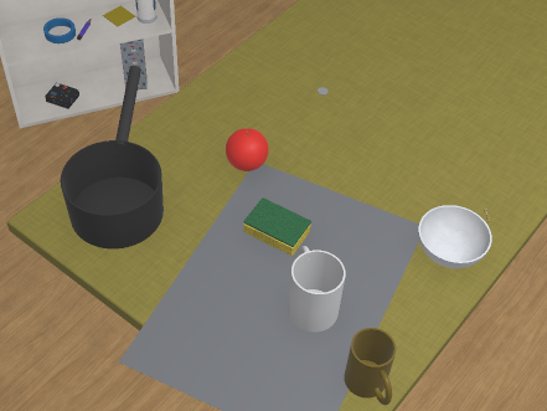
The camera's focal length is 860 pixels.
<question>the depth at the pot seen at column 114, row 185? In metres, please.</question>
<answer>The depth of the pot seen at column 114, row 185 is 1.56 m.</answer>
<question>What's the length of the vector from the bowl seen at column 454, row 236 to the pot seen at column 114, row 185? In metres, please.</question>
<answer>From the bowl seen at column 454, row 236 to the pot seen at column 114, row 185 it is 0.62 m.</answer>
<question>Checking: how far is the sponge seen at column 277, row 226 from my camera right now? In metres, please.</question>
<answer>The z-distance from the camera to the sponge seen at column 277, row 226 is 1.48 m.</answer>
